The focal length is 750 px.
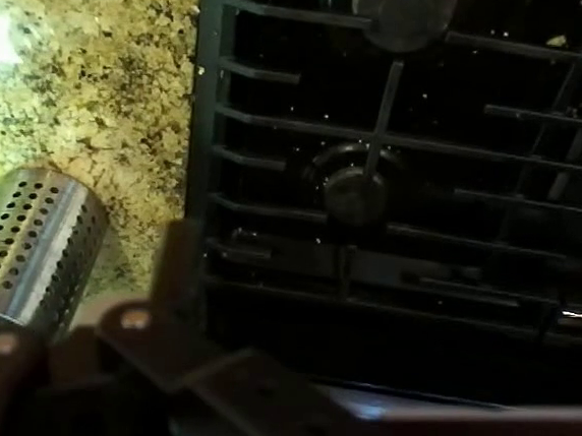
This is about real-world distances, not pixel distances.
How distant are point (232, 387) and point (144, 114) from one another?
1.993ft

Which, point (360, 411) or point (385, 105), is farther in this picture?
point (360, 411)

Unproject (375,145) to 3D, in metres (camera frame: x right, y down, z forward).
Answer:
(0.075, -0.065, 0.668)

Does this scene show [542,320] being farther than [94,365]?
Yes

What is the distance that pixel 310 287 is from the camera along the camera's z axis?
792 mm

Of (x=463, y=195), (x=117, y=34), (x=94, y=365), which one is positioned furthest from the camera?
(x=463, y=195)

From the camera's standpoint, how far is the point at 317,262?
774 millimetres

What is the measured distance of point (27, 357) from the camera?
0.342ft

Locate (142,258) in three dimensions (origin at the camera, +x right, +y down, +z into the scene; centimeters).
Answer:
(-16.0, 4.4, 80.1)

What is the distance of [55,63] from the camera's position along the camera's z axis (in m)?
0.645

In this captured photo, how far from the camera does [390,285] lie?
784mm

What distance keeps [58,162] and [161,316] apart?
64.0 centimetres

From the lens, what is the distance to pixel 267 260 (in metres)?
0.775

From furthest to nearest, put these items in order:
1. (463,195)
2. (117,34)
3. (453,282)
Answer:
1. (453,282)
2. (463,195)
3. (117,34)

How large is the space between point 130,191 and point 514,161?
365mm

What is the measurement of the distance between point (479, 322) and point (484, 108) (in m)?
0.262

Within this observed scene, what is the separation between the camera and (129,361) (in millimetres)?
106

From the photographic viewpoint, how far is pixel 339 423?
8.8 cm

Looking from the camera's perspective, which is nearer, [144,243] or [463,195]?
[463,195]

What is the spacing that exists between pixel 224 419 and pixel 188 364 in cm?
1.6

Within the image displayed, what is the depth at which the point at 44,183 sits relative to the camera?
71.0 centimetres

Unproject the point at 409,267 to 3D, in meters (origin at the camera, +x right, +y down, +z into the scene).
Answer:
(0.120, 0.050, 0.767)

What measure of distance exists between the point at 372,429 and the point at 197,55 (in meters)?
0.556
